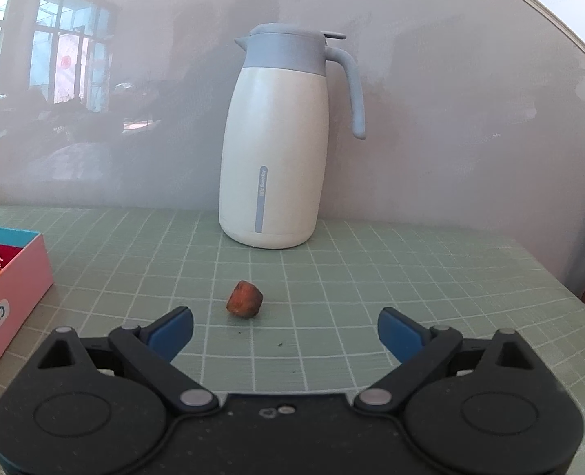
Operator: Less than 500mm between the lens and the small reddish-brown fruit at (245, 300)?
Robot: Yes.
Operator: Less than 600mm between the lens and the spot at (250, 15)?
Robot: Yes.
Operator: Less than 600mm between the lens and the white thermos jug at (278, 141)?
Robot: Yes.
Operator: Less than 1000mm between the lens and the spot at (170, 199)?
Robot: Yes.
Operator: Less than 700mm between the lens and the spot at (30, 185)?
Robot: Yes.
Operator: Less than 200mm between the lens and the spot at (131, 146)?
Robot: No.
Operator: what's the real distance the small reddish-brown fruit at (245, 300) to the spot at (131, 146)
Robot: Estimated: 323mm.
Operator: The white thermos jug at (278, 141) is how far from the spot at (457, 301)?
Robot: I'd say 266mm.
